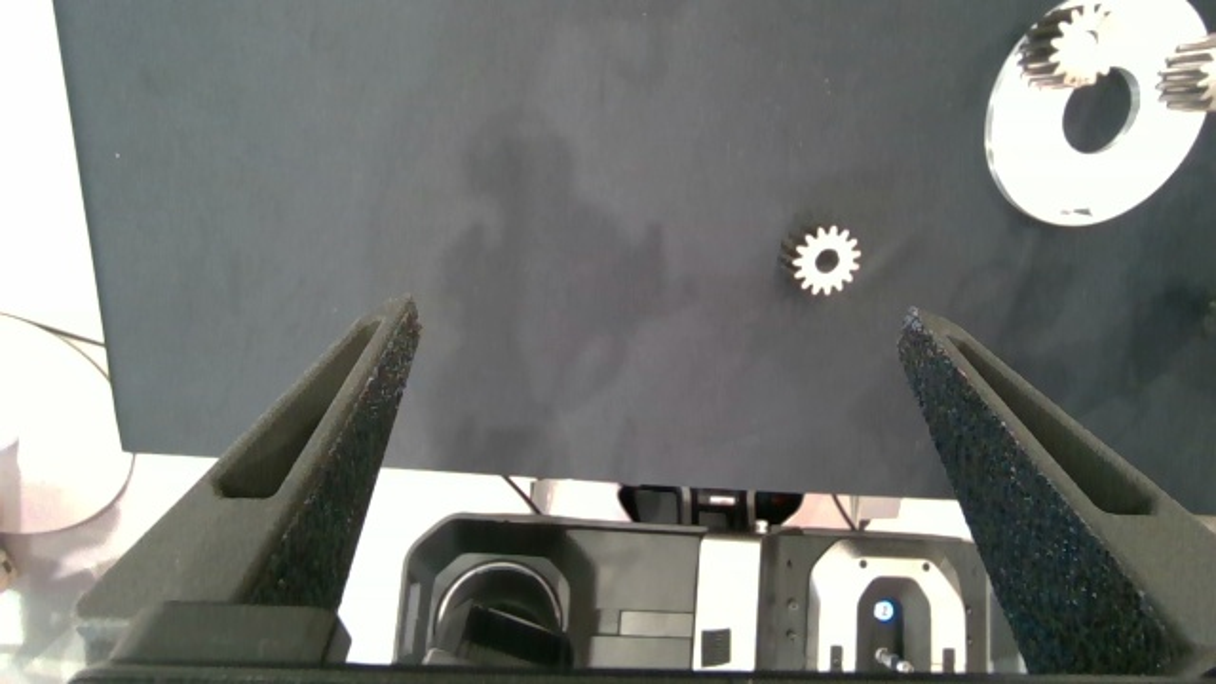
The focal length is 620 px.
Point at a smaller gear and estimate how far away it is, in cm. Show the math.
Location: (821, 255)
Edges: (787, 269), (859, 252)
Span in the image = √((859 − 787)² + (269 − 252)²) = 74 px
Actual span ≈ 4.4 cm
Depth = focal length × actual span / span in the image = 620 × 4.4 / 74 = 36.9 cm
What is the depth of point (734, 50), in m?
0.35
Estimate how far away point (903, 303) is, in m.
0.41
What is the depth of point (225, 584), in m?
0.07
